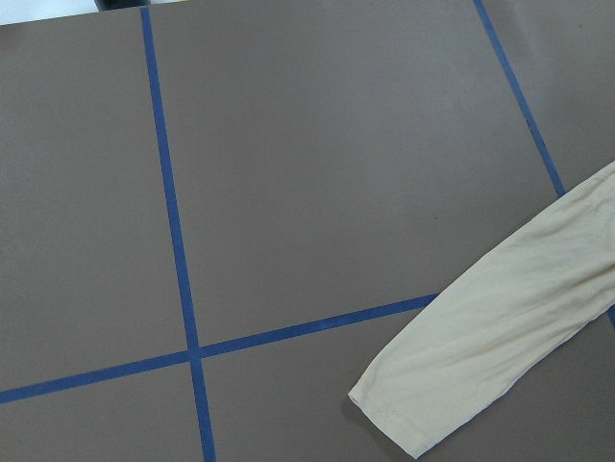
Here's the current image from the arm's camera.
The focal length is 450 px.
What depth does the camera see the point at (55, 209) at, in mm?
The depth is 435 millimetres.
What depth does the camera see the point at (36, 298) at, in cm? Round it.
Looks like 41 centimetres.
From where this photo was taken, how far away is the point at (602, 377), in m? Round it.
About 0.42 metres.
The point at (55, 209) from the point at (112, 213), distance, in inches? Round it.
It's about 2 inches.
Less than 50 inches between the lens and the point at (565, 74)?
yes
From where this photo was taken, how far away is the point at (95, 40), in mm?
498 millimetres.
